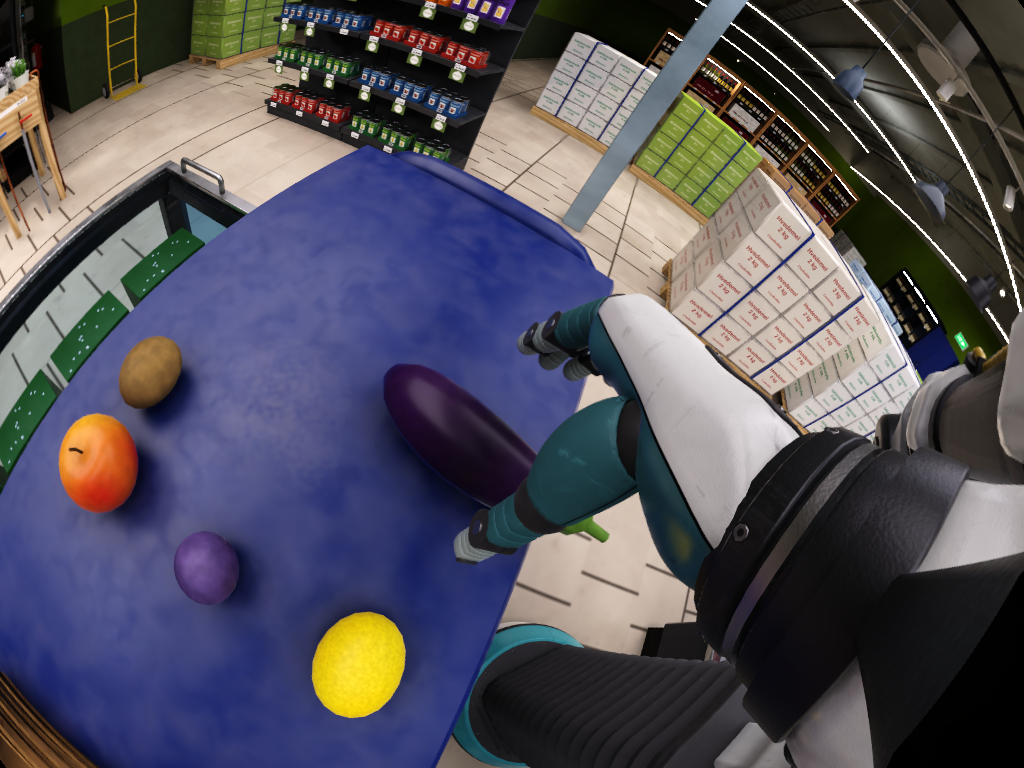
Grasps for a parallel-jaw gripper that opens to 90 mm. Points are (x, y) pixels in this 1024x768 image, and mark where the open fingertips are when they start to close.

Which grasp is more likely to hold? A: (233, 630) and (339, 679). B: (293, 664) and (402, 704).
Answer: B

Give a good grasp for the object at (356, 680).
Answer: [[303, 640], [414, 677]]

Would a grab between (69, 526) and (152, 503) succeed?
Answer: No

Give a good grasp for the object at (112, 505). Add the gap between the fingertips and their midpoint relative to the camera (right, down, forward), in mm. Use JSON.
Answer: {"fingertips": [[78, 518], [122, 409]], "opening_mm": 90, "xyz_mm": [-294, 56, 152]}

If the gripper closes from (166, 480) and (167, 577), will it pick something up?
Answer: No

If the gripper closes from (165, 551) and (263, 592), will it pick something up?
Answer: Yes

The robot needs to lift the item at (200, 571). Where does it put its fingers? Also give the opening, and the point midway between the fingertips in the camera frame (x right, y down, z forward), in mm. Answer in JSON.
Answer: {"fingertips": [[214, 519], [214, 618]], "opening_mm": 71, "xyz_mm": [-203, 125, 182]}

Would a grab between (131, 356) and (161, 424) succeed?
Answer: Yes

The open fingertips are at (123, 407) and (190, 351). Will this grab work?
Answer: Yes

